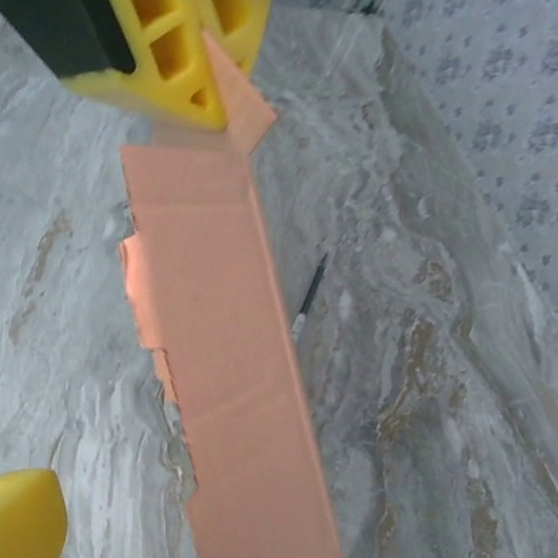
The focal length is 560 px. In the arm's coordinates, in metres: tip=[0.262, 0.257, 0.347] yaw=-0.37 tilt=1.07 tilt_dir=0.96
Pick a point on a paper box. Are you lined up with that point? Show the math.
Paper box: at (234, 393)
Going straight down, the gripper lands at: (266, 515)
Gap right in the picture ≈ -0.010 m
Gap up in the picture ≈ 0.021 m
Picture right, in the arm's axes = (cos(yaw), sin(yaw)) = (cos(-0.37), sin(-0.37)) = (0.932, -0.362)
Picture up, in the arm's axes = (-sin(yaw), cos(yaw)) = (0.362, 0.932)
Move = gap right × picture right + gap up × picture up = -0.010 × (0.932, -0.362) + 0.021 × (0.362, 0.932) = (-0.002, 0.023) m
Goal = tip + move = (0.262, 0.257) + (-0.002, 0.023) = (0.260, 0.280) m
Distance to move = √((-0.002)² + 0.023²) = 0.023 m
Lined up (within 0.02 m)? 0.023 ≥ 0.02, so no
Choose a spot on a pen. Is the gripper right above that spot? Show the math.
Pen: at (308, 296)
Going straight down, the gripper lands at: (266, 515)
Gap right in the picture ≈ 0.138 m
Gap up in the picture ≈ 0.250 m
Picture right, in the arm's axes = (cos(yaw), sin(yaw)) = (cos(-0.37), sin(-0.37)) = (0.932, -0.362)
Picture up, in the arm's axes = (-sin(yaw), cos(yaw)) = (0.362, 0.932)
Move = gap right × picture right + gap up × picture up = 0.138 × (0.932, -0.362) + 0.250 × (0.362, 0.932) = (0.219, 0.183) m
Goal = tip + move = (0.262, 0.257) + (0.219, 0.183) = (0.481, 0.440) m
Distance to move = √(0.219² + 0.183²) = 0.285 m
Lined up (within 0.02 m)? 0.285 ≥ 0.02, so no
